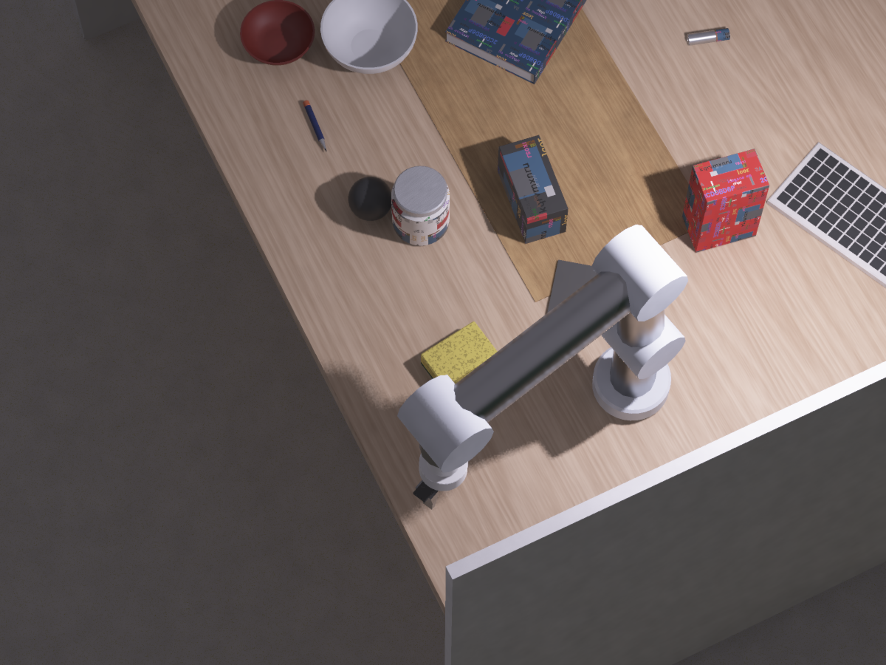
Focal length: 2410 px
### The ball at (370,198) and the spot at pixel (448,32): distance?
0.33 metres

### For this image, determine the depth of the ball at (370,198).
3.58 metres

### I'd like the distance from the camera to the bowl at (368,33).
3.76 metres

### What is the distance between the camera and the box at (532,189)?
3.56 metres

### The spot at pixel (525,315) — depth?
3.57 metres

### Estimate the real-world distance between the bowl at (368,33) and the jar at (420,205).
0.37 metres

